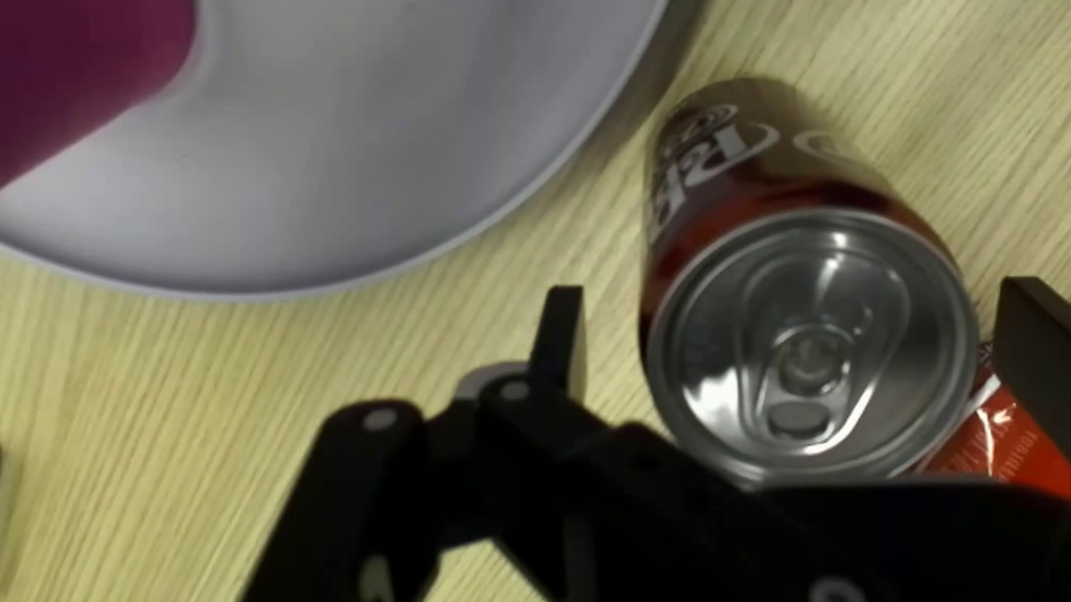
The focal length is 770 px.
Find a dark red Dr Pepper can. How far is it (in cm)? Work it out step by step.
Location: (810, 326)
Opposite edges: (644, 277), (966, 292)
Span in pixels = sqrt((966 - 644)^2 + (292 - 277)^2) = 322 px
Actual span ≈ 5.4 cm
Distance from the camera = focal length * actual span / span in pixels = 770 * 5.4 / 322 = 12.9 cm
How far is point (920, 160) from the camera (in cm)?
22.2
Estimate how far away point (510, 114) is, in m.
0.214
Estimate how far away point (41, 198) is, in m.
0.218
